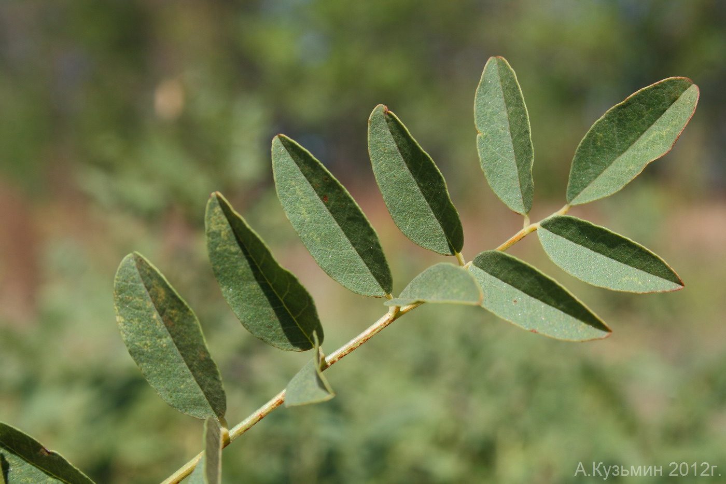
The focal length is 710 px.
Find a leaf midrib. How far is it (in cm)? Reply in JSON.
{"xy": [172, 339], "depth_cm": 11.6}
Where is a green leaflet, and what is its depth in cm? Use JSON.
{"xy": [165, 339], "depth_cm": 11.6}
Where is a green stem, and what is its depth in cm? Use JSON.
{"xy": [279, 396], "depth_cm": 11.0}
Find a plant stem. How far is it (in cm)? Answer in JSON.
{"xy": [530, 229], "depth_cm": 13.0}
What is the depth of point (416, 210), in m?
0.130
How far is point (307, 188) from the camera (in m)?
0.122
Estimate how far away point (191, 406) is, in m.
0.117
